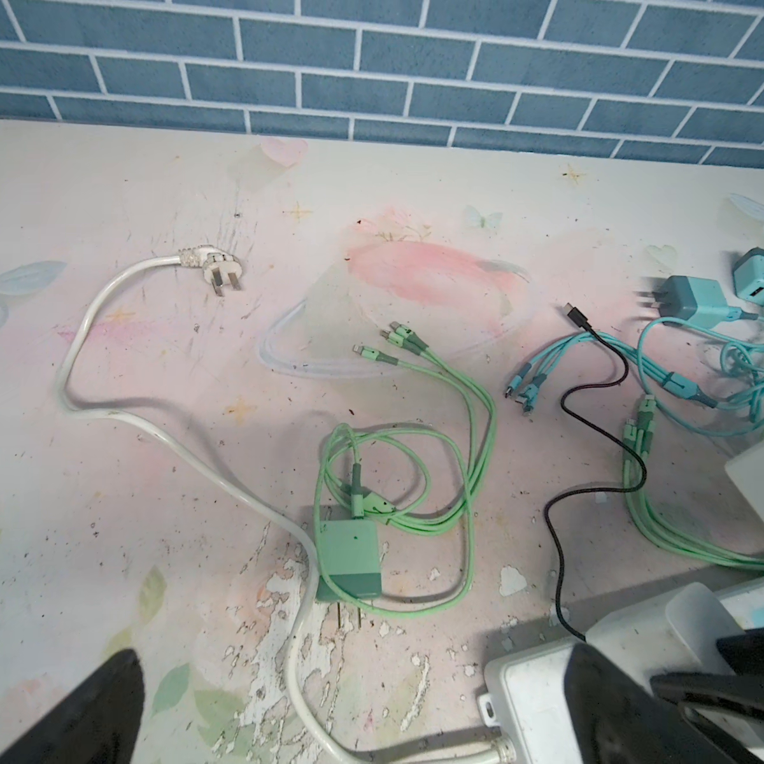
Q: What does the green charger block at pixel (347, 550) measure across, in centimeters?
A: 3.8 cm
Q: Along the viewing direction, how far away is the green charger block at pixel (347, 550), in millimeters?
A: 272 mm
